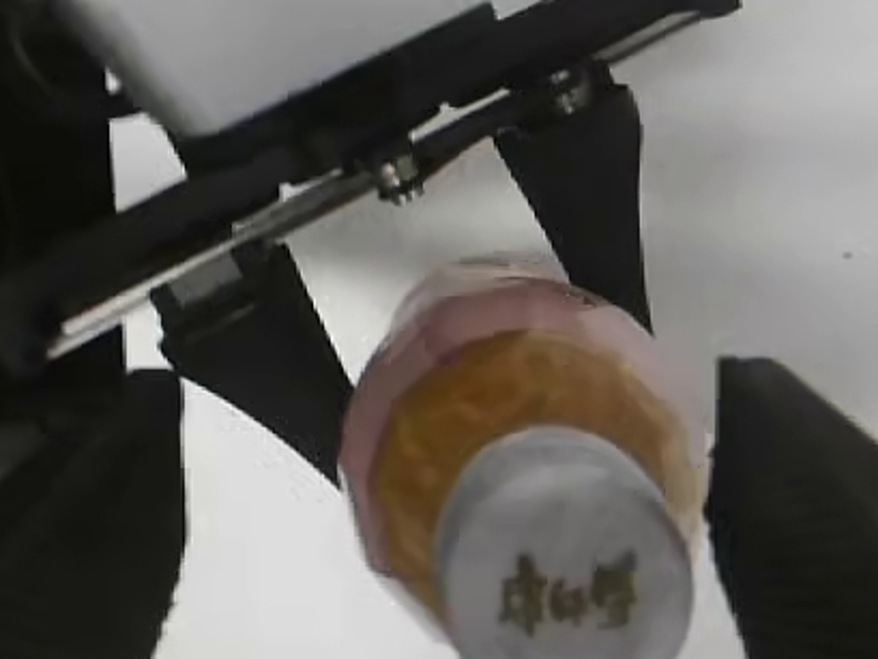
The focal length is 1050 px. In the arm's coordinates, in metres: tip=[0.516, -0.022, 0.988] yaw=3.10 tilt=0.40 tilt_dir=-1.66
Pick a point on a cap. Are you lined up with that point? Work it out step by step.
Cap: at (561, 595)
Where the gripper would land: (445, 383)
Error right in the image ≈ 0.012 m
Error up in the image ≈ -0.016 m
Image right, in the arm's axes = (cos(yaw), sin(yaw)) = (cos(3.10), sin(3.10)) = (-0.999, 0.042)
Image up, in the arm's axes = (-sin(yaw), cos(yaw)) = (-0.042, -0.999)
Move = error right · image right + error up · image up = 0.012 · (-0.999, 0.042) + (-0.016) · (-0.042, -0.999) = (-0.011, 0.016) m
Target = tip + move = (0.516, -0.022) + (-0.011, 0.016) = (0.505, -0.006) m
Distance to move = √((-0.011)² + 0.016²) = 0.019 m
Lined up (within 0.02 m)? 0.019 < 0.02, so yes
